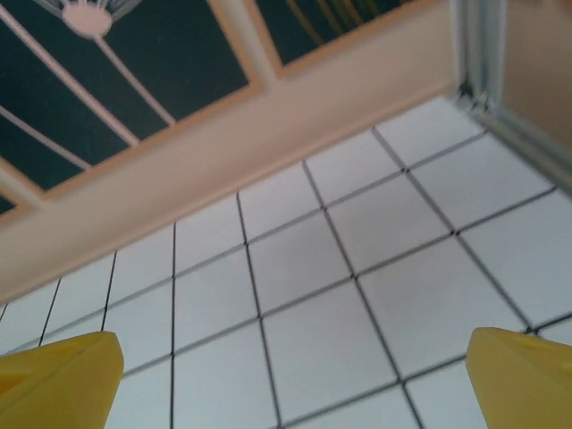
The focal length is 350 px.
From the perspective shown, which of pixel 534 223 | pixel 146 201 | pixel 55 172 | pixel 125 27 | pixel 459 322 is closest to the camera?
pixel 459 322

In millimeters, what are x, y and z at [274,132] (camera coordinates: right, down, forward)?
(-15, -115, 475)

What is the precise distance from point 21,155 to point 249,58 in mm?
302

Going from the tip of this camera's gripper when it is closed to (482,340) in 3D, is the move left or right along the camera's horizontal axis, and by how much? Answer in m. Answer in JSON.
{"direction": "right", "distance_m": 0.046}

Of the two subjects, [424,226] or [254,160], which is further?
[254,160]

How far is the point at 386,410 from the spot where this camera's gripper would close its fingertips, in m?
0.20

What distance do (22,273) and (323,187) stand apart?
48.6 cm

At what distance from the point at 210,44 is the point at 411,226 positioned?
290 millimetres

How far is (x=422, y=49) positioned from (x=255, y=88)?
0.22 meters

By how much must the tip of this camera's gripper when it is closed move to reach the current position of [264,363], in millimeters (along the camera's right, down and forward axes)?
(-20, 94, 219)

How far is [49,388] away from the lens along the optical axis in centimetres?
6.7

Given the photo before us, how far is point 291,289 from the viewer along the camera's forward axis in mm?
352

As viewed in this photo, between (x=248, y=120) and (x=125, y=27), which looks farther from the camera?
(x=248, y=120)

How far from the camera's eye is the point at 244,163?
0.50 meters

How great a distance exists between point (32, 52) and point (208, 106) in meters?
0.18

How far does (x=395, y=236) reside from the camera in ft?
1.13

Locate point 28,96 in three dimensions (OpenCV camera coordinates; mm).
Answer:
(-283, -133, 384)

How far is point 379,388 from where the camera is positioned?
26.4 cm

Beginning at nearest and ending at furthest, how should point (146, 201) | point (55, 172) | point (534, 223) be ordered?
point (534, 223), point (55, 172), point (146, 201)

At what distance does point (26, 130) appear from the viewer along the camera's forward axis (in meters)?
0.41

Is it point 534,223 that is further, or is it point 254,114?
point 254,114

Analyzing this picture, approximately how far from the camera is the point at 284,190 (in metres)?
0.45

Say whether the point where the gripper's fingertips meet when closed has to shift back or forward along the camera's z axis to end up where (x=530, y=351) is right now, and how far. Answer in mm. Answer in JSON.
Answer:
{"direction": "back", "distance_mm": 19}

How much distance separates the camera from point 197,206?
0.50 m

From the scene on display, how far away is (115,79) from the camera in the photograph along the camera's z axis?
1.282 feet

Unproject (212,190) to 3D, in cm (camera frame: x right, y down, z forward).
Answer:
(-10.6, -4.0, 51.1)

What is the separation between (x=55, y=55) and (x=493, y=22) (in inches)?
18.88
